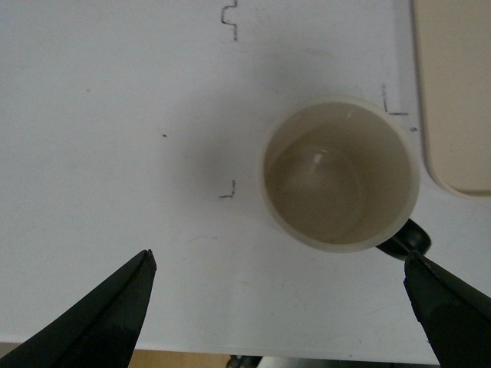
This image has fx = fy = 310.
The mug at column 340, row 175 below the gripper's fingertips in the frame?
no
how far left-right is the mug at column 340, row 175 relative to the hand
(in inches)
right by 3
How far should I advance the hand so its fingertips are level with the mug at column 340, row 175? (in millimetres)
153
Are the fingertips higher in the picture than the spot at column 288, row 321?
yes
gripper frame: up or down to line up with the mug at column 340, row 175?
down
